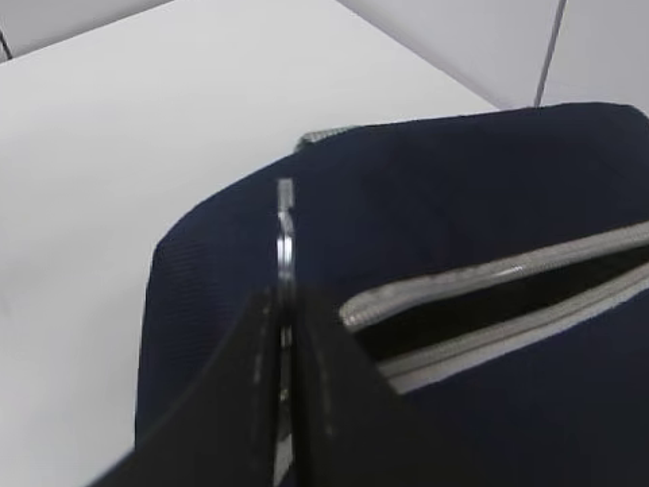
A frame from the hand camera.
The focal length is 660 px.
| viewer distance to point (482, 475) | 6.9 centimeters |
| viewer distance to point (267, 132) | 61.0 centimeters |
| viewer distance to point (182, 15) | 77.0 centimeters |
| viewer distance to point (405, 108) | 62.0 centimeters |
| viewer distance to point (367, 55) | 68.5 centimeters |
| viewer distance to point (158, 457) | 7.0 centimeters |
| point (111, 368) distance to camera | 44.7 centimeters |
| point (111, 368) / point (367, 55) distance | 41.3 centimeters |
